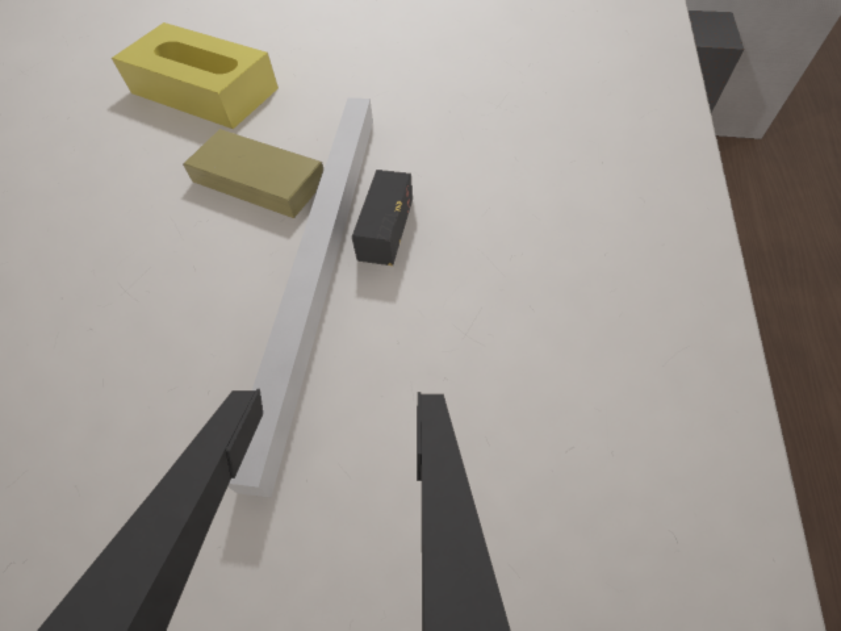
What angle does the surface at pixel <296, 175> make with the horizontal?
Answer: 1 degree
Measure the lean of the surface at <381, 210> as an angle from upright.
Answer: 90 degrees
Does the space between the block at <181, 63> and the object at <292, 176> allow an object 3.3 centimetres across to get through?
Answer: no
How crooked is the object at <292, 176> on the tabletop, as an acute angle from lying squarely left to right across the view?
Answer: 26 degrees
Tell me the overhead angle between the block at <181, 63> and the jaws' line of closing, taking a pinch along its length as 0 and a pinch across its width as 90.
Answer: 28 degrees
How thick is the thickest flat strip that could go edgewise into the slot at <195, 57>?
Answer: 2.2 centimetres
